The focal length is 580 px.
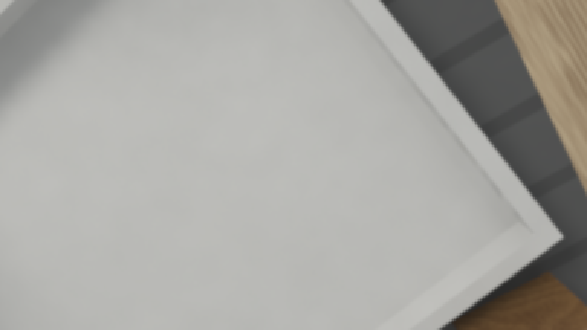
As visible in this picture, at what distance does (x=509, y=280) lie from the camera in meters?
0.220

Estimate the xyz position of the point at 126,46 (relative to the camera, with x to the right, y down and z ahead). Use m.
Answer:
(-0.056, -0.039, 0.197)

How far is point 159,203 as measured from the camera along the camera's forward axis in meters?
0.209

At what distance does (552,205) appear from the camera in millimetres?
213

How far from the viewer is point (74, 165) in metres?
0.205

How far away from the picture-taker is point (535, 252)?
198mm

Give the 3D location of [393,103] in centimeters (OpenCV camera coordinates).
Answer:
(3.4, -2.1, 20.2)

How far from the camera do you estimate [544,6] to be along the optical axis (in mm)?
199

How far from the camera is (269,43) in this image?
19.7 cm

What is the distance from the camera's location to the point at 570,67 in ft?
0.667
